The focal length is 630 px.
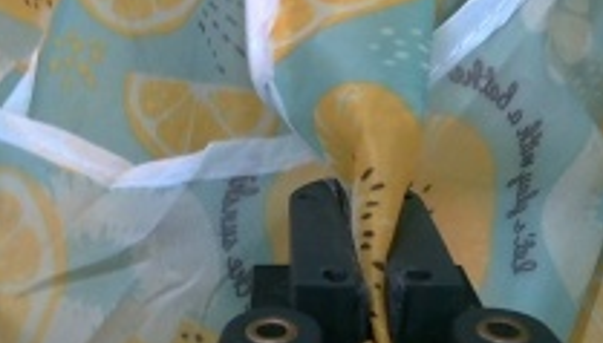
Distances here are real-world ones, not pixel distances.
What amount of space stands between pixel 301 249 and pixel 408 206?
21 millimetres

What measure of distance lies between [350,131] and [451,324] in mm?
34

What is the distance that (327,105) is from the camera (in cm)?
9.8

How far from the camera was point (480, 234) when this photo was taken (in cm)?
12.1

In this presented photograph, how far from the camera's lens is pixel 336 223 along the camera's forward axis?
0.092 metres

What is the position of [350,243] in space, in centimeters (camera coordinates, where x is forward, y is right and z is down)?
(8.8, 0.7, 1.0)

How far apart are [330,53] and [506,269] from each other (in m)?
0.055

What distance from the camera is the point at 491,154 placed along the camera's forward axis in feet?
0.399

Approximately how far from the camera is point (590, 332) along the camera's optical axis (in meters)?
0.139

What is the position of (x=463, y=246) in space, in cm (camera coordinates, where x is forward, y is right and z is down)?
(12.1, 3.1, 1.5)

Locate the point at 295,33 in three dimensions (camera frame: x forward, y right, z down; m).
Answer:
(0.105, -0.001, -0.023)

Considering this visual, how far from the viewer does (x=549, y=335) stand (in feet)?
0.229

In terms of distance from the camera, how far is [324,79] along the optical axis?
99 millimetres

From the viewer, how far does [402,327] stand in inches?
3.07

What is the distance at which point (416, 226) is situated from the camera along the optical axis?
91 mm

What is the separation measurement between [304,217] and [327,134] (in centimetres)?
1.4
